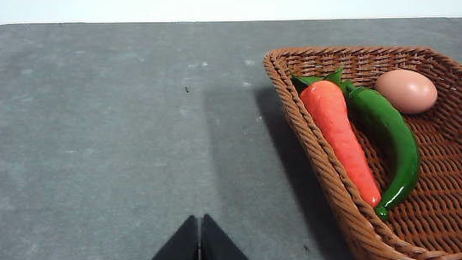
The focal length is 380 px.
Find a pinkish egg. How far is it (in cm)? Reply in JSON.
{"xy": [406, 91], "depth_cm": 38.8}
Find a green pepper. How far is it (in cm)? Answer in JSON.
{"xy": [393, 137], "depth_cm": 32.2}
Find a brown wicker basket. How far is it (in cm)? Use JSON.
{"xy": [329, 184], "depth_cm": 23.4}
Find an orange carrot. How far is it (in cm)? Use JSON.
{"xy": [342, 137], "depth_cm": 31.3}
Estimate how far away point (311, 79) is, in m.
0.401
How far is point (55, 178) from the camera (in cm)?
33.0
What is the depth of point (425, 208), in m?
0.288
